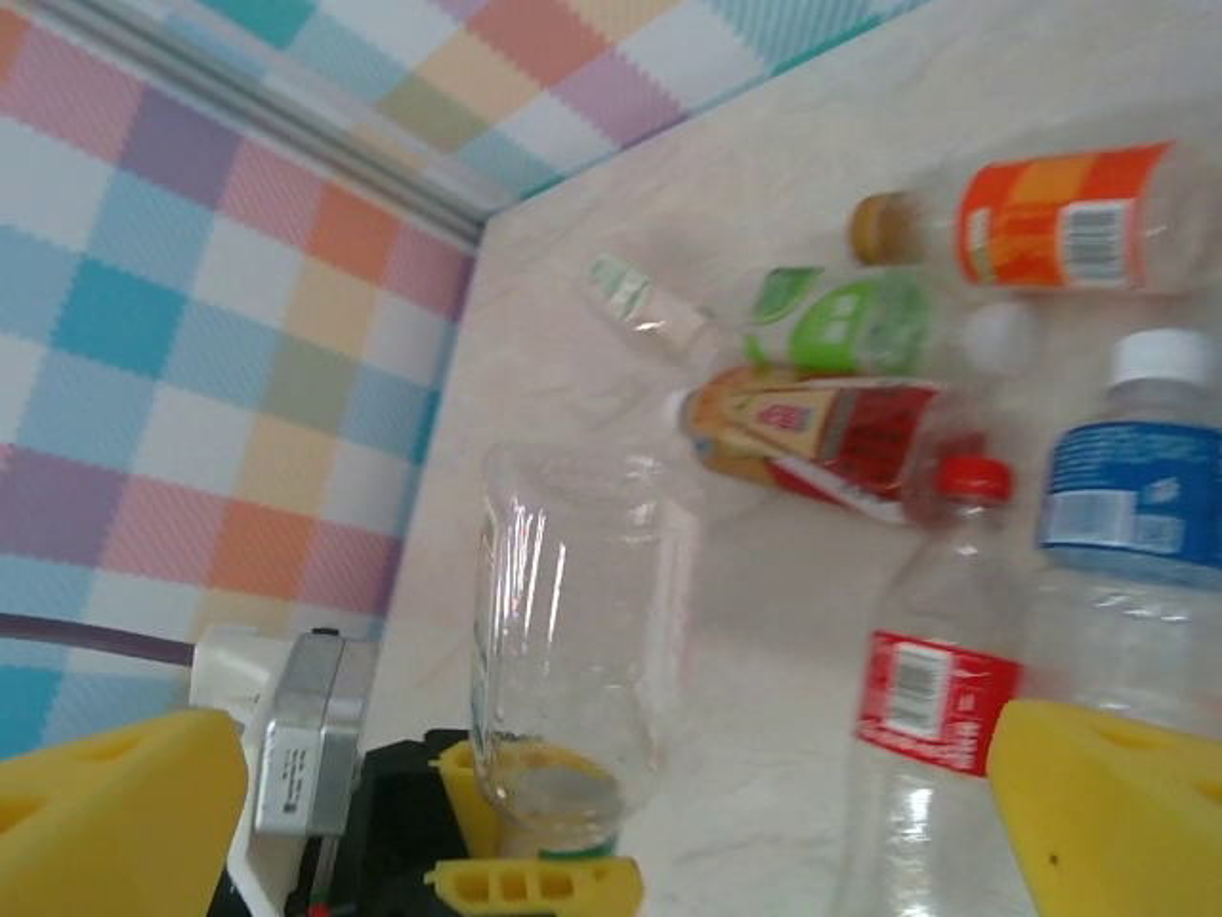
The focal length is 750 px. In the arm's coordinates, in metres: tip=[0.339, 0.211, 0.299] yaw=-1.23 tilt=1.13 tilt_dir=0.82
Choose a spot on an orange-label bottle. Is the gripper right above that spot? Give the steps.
Orange-label bottle: at (1054, 220)
Where the gripper would land: (1168, 803)
Gap right in the picture ~ 0.039 m (measured in the arm's xy plane; from this camera angle, the point appears left of the landing spot)
Gap up in the picture ~ 0.213 m
Picture right, in the arm's axes = (cos(yaw), sin(yaw)) = (cos(-1.23), sin(-1.23)) = (0.334, -0.942)
Picture up, in the arm's axes = (-sin(yaw), cos(yaw)) = (0.942, 0.334)
Move = gap right * picture right + gap up * picture up = 0.039 * (0.334, -0.942) + 0.213 * (0.942, 0.334) = (0.214, 0.034) m
Target = tip + move = (0.339, 0.211) + (0.214, 0.034) = (0.553, 0.245) m
Distance to move = sqrt(0.214**2 + 0.034**2) = 0.217 m
Lined up (within 0.02 m)? 0.217 >= 0.02, so no
